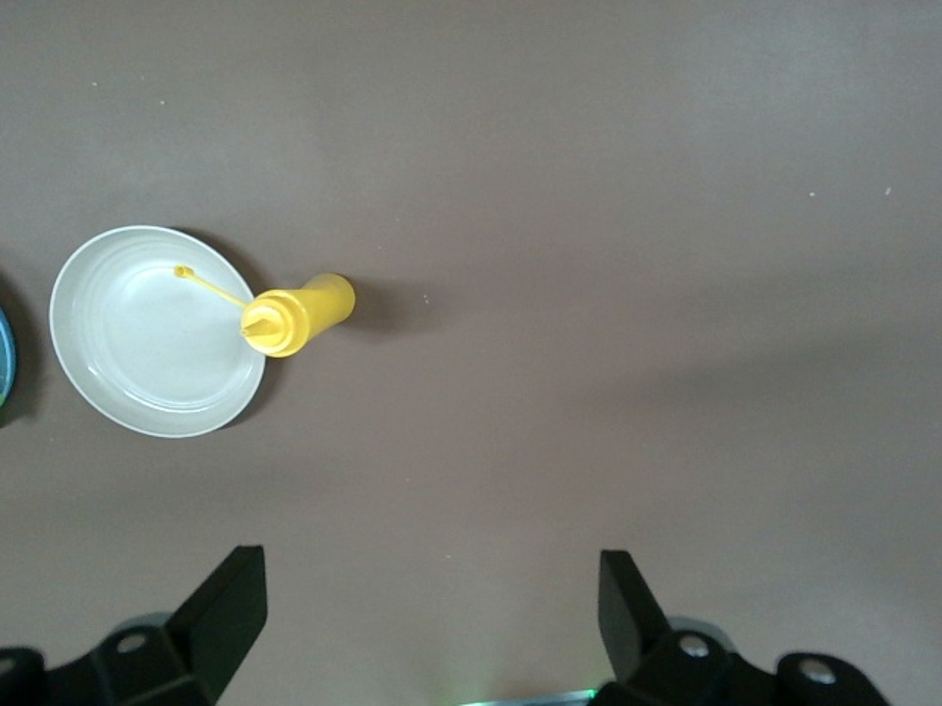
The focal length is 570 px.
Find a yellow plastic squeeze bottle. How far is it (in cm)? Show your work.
Position in the image: (283, 319)
Edges: (282, 289), (314, 336)
Apparent size = √((314 - 282)² + (336 - 289)²) = 57 px
Actual size ≈ 4.1 cm
Distance = focal length · actual size / apparent size = 570 · 4.1 / 57 = 41.0 cm
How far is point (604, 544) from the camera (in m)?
0.589
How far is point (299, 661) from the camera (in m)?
0.639
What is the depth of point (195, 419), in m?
0.547
